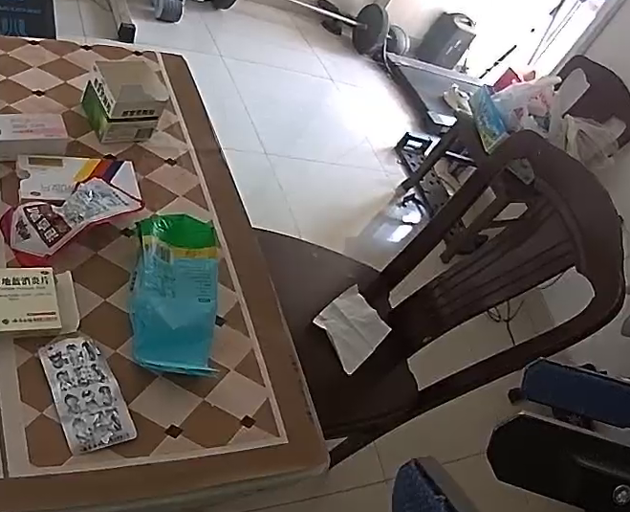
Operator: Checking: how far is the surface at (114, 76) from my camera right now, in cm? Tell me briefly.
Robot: Relative to the camera, the surface at (114, 76) sits at a depth of 69.2 centimetres.
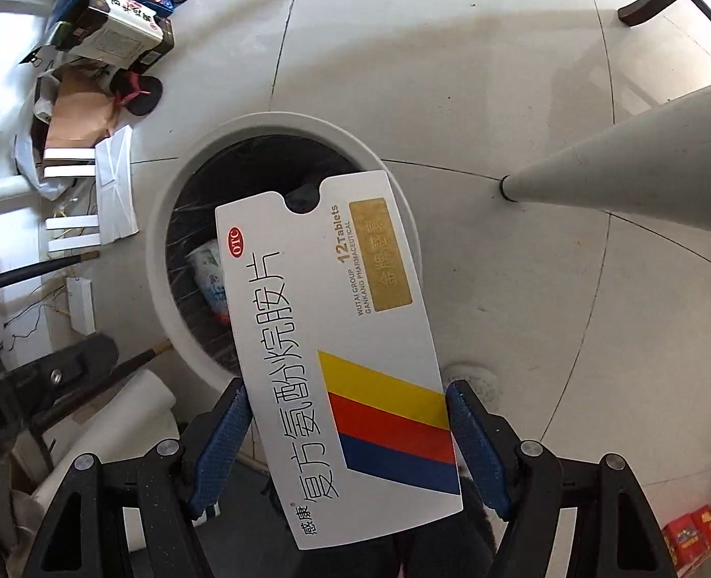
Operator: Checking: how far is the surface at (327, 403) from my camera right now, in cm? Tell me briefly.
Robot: Relative to the camera, the surface at (327, 403) sits at a depth of 10.9 centimetres.
